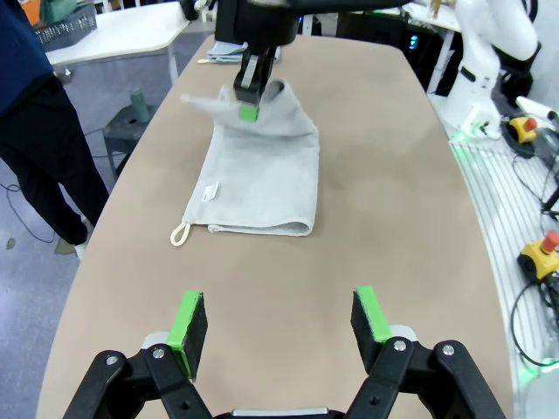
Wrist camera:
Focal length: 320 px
### I'm trying to figure out how much farther back point column 45, row 351 is than point column 528, row 219. Any idea? Answer in a sentence.
My estimate is 0.435 meters.

### I'm trying to figure out how much farther back point column 500, row 84 is than point column 169, row 149. Any idea? Answer in a sentence.
My estimate is 2.126 meters.

### I'm trying to figure out how much farther back point column 58, row 240 is than point column 157, row 36. Any idea? Answer in a sentence.
My estimate is 0.516 meters.

### Is distance camera to point column 100, row 249 smaller than 0.7 meters? Reply YES or NO.
YES

### what is distance between point column 157, row 36 and point column 58, row 240
Tell me briefly.
Around 1.190 meters.

### How far apart, point to point, are point column 500, row 84 and point column 45, row 351? Tell me briefly.
Somewhere around 4.352 meters.

